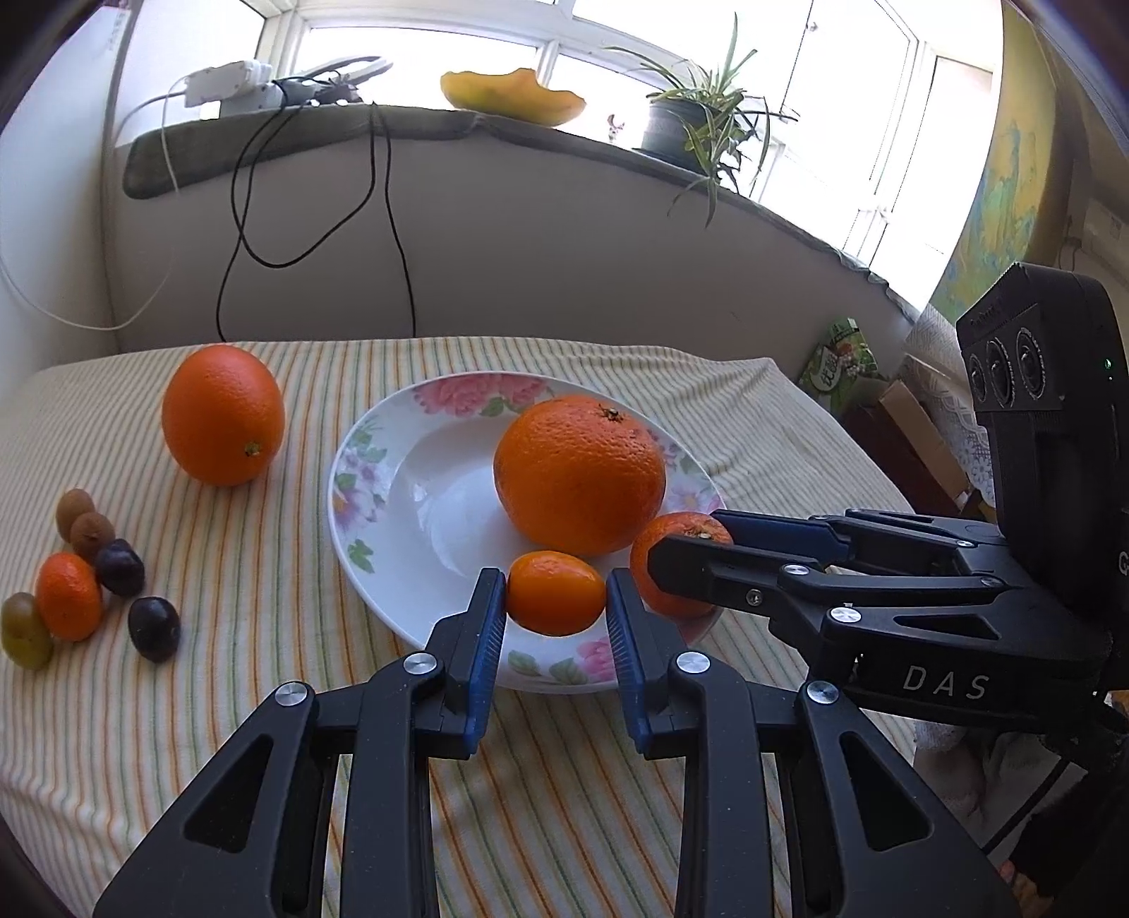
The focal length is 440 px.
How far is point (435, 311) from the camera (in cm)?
48.7
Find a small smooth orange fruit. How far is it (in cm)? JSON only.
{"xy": [554, 594], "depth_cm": 10.5}
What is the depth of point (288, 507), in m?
0.173
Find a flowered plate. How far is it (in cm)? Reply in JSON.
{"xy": [417, 517], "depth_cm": 17.6}
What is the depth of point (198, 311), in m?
0.351
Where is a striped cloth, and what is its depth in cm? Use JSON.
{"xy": [554, 820], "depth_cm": 10.5}
